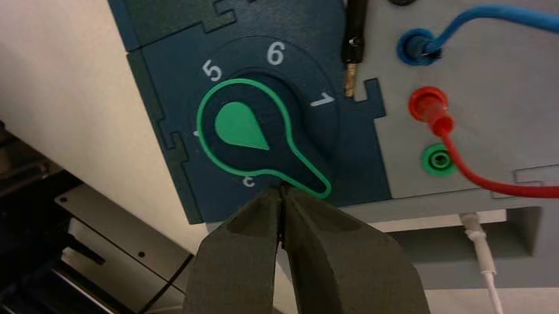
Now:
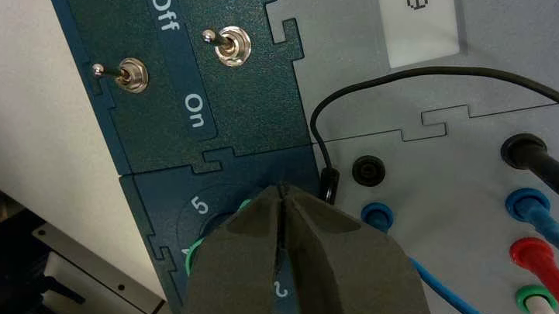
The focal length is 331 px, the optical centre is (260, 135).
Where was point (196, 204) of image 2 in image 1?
[208, 70]
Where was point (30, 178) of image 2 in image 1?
[48, 122]
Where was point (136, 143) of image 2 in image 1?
[142, 7]
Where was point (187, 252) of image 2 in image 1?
[199, 133]
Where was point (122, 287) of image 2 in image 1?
[142, 254]
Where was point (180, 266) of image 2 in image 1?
[192, 153]
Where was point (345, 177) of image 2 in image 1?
[376, 2]
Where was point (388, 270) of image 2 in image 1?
on the gripper
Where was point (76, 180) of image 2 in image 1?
[92, 118]
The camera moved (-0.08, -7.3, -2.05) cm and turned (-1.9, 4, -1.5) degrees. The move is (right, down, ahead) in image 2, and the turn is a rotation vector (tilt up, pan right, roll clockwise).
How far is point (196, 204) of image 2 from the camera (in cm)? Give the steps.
In image 1: (208, 70)
Lens distortion: small
Corrected for the turn = (208, 70) rotated by (1.9, -4, 1.5) degrees = (185, 56)
Shift in y = 56 − 204 = -148 px
Pixels from centre = 56 − 135 = -79 px
Depth = (focal length × move down − pixels from centre × move ahead) / shift = (331 × (-7.3) − (-79) × (-2.05)) / (-148) = (-2416.3 − 161.95) / (-148) = -2578.25 / (-148) = 17.4 cm
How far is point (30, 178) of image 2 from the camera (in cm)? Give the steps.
In image 1: (48, 122)
Lens distortion: small
Corrected for the turn = (48, 122) rotated by (1.9, -4, 1.5) degrees = (14, 104)
Shift in y = 104 − 178 = -74 px
Pixels from centre = 104 − 135 = -31 px
Depth = (focal length × move down − pixels from centre × move ahead) / shift = (331 × (-7.3) − (-31) × (-2.05)) / (-74) = (-2416.3 − 63.55) / (-74) = -2479.85 / (-74) = 33.5 cm
